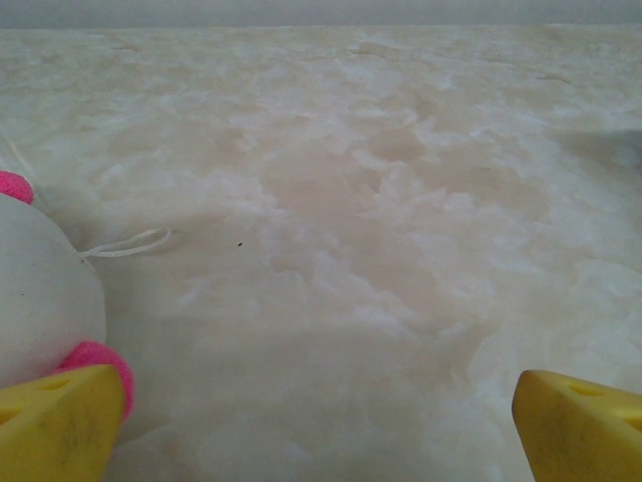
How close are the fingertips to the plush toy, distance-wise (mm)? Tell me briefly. 80 millimetres.
